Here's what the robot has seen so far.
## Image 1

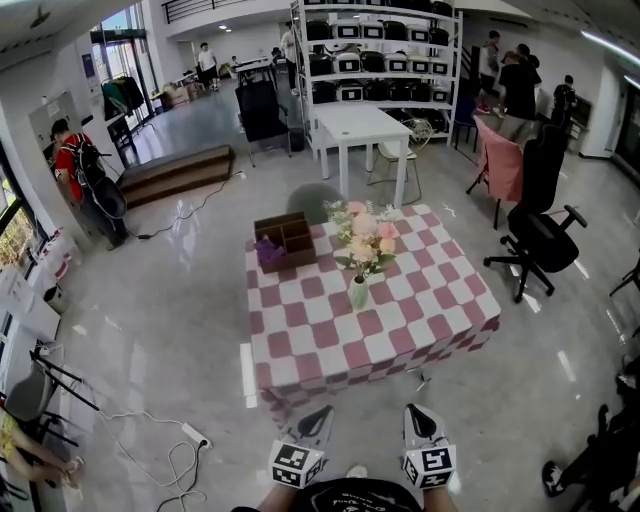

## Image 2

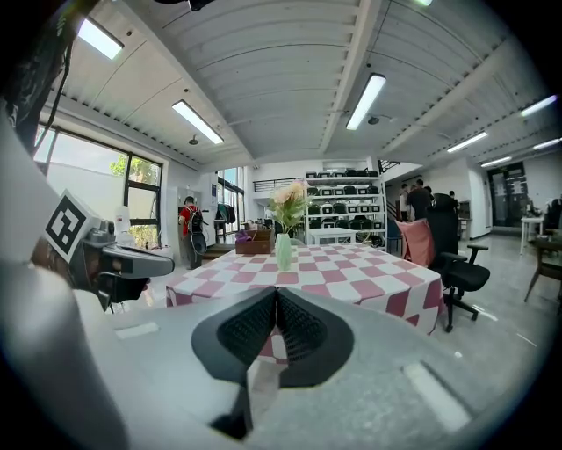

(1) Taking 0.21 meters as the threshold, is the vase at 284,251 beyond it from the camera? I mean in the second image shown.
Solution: Yes.
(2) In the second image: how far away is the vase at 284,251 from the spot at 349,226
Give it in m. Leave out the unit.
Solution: 2.91
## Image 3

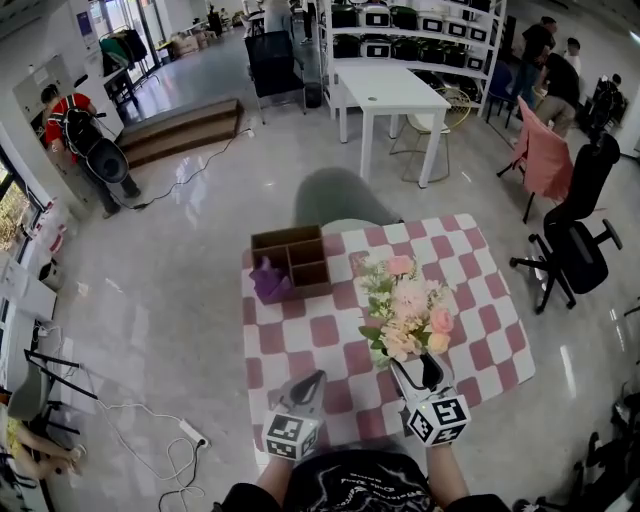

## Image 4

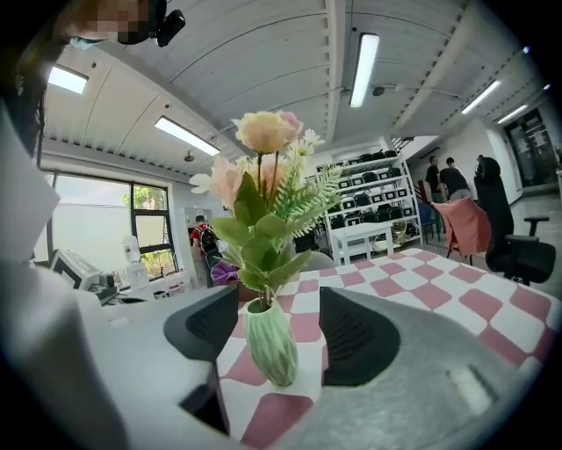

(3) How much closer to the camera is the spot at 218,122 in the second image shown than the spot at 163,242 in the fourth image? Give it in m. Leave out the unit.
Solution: 0.56
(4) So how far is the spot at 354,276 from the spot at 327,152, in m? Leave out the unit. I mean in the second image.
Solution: 3.78
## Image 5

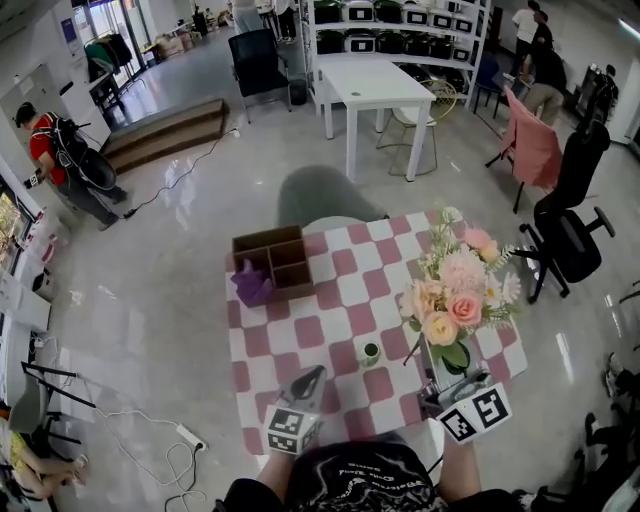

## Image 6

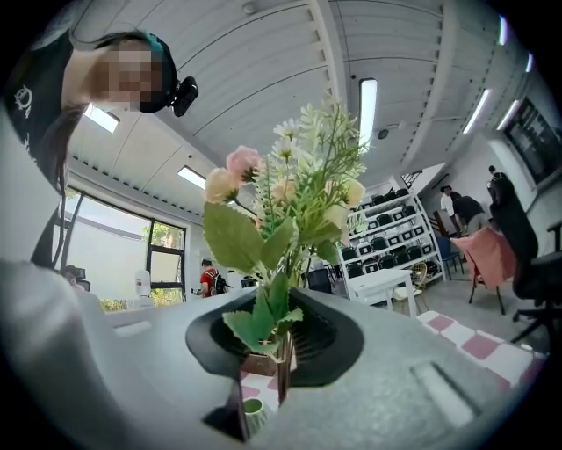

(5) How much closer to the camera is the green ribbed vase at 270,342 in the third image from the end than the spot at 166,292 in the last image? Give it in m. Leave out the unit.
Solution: 2.21
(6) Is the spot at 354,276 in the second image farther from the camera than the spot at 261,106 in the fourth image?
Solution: No.
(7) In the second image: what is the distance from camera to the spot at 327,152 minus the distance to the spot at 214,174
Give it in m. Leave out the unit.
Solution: -1.52
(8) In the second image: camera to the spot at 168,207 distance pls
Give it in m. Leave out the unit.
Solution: 2.61
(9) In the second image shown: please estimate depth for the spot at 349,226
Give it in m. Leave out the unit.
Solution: 2.83
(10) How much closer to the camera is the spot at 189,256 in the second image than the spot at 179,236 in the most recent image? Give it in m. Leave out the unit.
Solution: 0.67
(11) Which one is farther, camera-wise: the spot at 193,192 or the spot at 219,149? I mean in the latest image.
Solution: spot at 193,192
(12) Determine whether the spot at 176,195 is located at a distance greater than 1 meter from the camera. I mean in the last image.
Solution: Yes.
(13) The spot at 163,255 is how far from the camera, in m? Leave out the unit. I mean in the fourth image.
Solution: 2.57
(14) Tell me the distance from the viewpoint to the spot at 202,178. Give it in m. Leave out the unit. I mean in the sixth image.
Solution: 1.75
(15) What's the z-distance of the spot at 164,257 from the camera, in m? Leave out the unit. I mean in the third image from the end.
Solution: 2.57
